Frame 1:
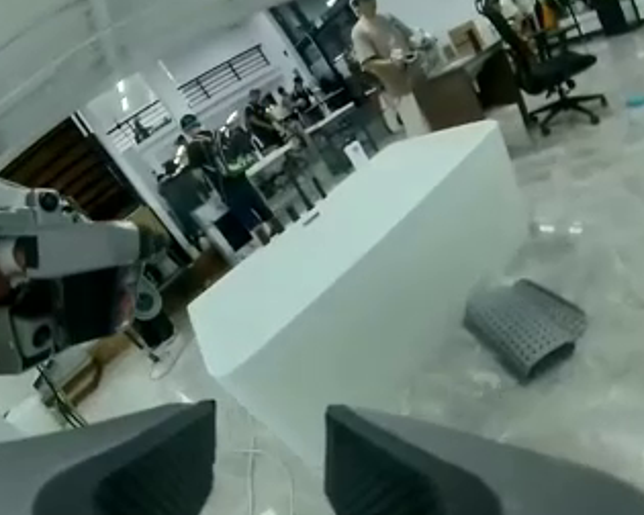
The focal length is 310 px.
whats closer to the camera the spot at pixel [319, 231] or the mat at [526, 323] The mat at [526, 323].
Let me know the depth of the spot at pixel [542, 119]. 2.21 m.
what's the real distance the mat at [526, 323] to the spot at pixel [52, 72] 3.98 m.
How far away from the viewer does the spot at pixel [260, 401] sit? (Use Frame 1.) 0.78 m.
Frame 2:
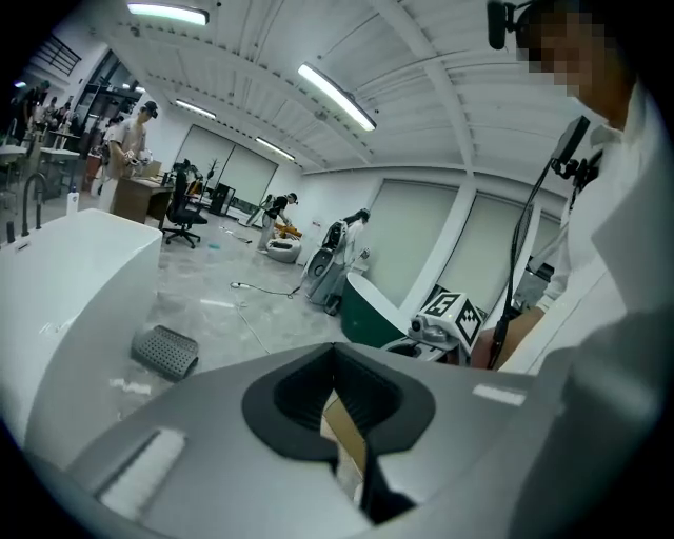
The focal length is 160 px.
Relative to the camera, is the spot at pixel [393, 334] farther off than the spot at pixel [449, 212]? No.
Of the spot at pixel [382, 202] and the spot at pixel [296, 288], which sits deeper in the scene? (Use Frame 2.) The spot at pixel [382, 202].
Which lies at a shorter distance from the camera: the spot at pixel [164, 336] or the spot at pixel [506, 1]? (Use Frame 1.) The spot at pixel [164, 336].
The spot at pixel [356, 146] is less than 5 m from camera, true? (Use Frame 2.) Yes.
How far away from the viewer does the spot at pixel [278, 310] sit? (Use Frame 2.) 1.72 m.
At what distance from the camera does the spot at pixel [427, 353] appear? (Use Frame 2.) 0.17 m.
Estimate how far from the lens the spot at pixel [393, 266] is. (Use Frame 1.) 0.95 m.
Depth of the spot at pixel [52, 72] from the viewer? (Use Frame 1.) 2.00 m.
